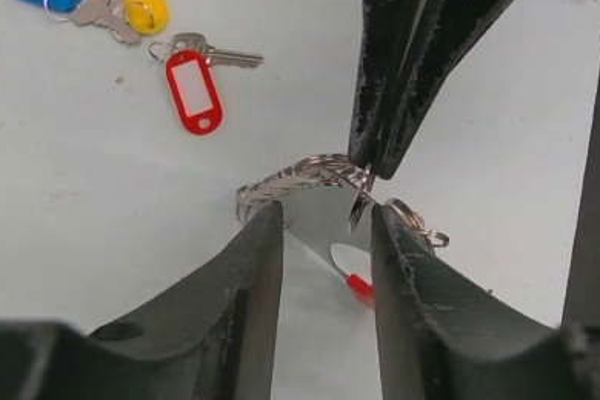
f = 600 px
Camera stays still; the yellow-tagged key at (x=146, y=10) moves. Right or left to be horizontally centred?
right
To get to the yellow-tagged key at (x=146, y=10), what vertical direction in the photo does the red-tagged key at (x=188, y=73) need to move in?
up
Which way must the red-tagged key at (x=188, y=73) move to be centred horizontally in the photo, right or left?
right
